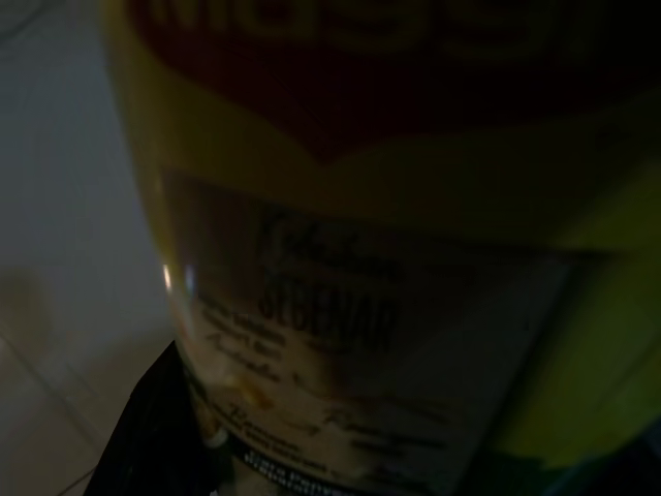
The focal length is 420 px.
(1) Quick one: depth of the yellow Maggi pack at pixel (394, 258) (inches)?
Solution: I'd say 2.1 inches.
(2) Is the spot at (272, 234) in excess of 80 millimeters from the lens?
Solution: nope
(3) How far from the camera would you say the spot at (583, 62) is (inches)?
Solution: Roughly 1.9 inches from the viewpoint.
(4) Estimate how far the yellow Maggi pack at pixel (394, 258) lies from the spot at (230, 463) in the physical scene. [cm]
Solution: Just about 4.3 centimeters.
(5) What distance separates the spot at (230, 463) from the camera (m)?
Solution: It's about 0.067 meters away.
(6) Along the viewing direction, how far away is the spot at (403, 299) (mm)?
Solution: It's about 54 millimeters away.
